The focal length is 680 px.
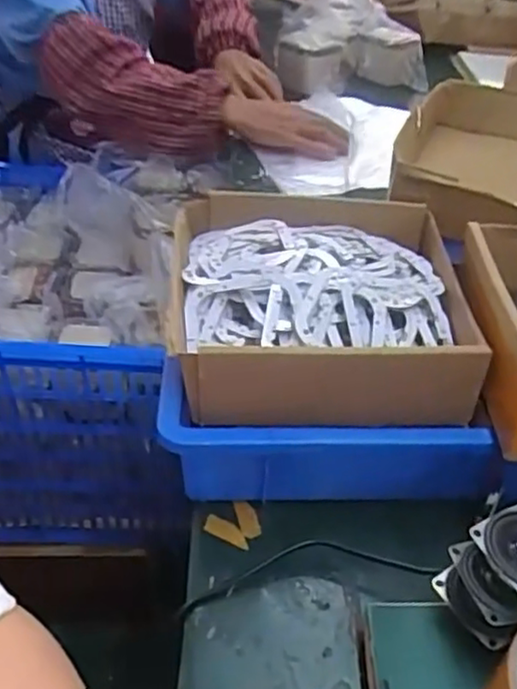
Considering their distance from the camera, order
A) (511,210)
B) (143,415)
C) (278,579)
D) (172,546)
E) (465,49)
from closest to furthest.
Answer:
(278,579), (511,210), (143,415), (172,546), (465,49)

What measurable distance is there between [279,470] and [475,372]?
0.14 meters

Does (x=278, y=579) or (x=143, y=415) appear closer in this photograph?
(x=278, y=579)

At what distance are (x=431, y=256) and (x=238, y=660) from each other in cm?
34.7

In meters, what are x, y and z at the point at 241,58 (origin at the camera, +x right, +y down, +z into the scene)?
(-0.023, -0.411, 1.025)

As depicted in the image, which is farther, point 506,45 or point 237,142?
point 506,45

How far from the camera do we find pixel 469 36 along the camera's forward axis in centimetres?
125.5

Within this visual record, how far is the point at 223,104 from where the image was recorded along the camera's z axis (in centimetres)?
89.9

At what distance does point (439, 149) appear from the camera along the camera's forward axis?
79.3cm

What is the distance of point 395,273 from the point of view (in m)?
0.52

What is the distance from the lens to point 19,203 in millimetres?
1105

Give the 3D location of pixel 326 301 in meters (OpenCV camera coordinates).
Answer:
(0.047, -0.029, 0.473)

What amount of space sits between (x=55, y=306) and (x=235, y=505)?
21.34 inches

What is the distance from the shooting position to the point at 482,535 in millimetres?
357

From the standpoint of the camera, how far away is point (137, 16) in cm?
103.5

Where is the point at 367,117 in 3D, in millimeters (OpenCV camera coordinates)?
(160, -329, 1012)

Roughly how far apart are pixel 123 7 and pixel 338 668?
93.9 centimetres

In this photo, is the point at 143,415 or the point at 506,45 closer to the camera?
the point at 143,415

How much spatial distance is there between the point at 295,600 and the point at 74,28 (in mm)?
732

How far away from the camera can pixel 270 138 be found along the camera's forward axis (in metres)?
0.94

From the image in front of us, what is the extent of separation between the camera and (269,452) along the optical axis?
0.43 m

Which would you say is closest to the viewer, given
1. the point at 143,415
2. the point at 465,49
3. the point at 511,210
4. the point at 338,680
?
the point at 338,680

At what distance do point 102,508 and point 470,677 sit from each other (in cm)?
74.6
